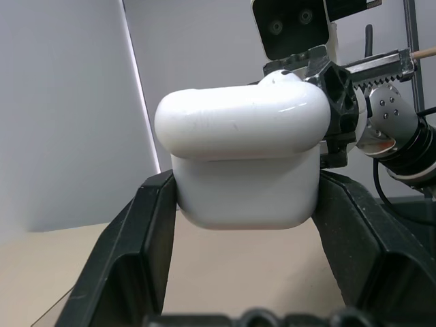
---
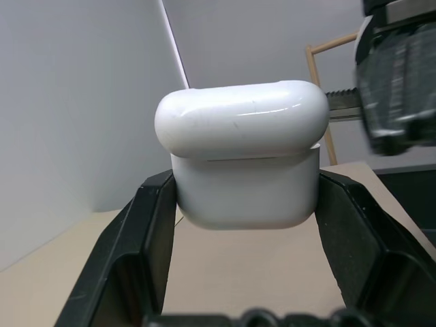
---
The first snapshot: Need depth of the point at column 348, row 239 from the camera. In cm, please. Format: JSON {"value_cm": 6.9}
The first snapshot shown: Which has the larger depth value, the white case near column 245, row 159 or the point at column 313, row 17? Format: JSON {"value": "point at column 313, row 17"}
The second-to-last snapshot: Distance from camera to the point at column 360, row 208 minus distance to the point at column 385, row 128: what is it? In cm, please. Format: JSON {"value_cm": -17.8}
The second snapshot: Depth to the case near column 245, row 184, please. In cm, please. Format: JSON {"value_cm": 8.4}
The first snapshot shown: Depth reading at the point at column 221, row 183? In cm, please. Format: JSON {"value_cm": 8.6}
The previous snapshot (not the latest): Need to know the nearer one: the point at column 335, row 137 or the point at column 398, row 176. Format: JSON {"value": "point at column 335, row 137"}
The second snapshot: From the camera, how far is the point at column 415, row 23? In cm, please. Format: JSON {"value_cm": 8.7}
